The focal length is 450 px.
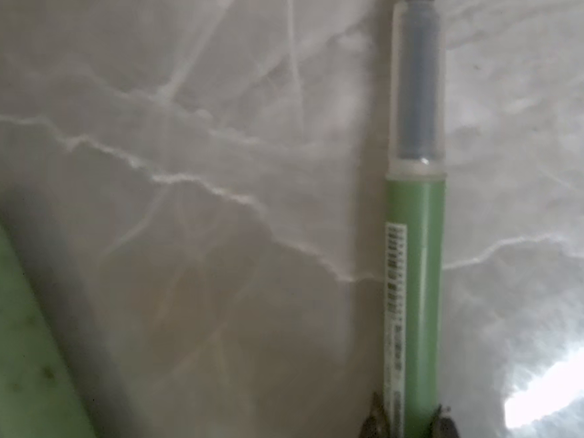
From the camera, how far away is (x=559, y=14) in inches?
3.21

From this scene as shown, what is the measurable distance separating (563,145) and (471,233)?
1.06 inches

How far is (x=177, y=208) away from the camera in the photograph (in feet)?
0.337

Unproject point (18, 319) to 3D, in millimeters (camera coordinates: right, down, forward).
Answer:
(-50, 18, 104)

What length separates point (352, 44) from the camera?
0.091 metres

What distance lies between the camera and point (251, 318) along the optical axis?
0.337 ft

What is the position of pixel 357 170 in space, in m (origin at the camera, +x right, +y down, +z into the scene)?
(0.014, -0.010, 0.094)

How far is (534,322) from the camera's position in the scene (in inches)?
3.57

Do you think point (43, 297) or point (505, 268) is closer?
point (505, 268)

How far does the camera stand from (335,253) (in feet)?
0.320

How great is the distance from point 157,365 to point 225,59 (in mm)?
62

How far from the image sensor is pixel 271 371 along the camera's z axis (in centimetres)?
10.4

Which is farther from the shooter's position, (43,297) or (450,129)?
(43,297)

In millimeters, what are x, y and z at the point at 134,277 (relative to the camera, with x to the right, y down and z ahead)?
(-31, 11, 107)

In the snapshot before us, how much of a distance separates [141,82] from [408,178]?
0.188ft

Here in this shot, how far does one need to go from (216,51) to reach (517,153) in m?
0.065

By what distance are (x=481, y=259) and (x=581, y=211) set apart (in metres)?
0.024

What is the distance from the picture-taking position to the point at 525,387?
93 mm

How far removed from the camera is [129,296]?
0.352 ft

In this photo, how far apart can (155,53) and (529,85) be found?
77mm
